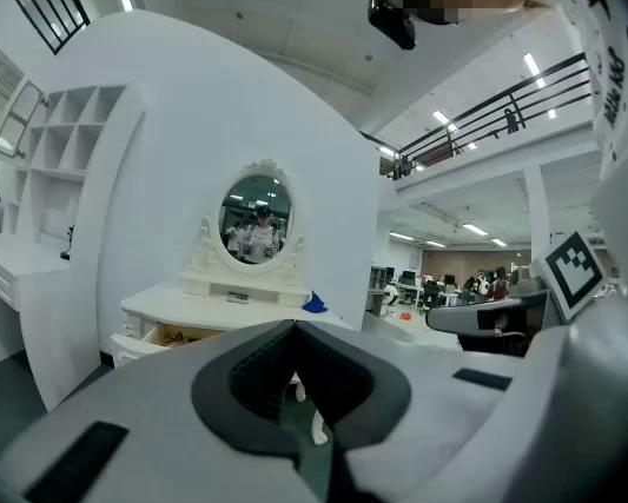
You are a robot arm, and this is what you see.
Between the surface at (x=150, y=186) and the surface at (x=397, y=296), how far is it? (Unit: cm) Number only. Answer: 702.6
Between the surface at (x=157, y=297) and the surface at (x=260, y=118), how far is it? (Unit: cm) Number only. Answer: 125.1
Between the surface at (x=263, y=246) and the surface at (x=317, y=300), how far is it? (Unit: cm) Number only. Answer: 45.4
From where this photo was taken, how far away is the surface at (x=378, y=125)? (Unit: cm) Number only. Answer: 427.2
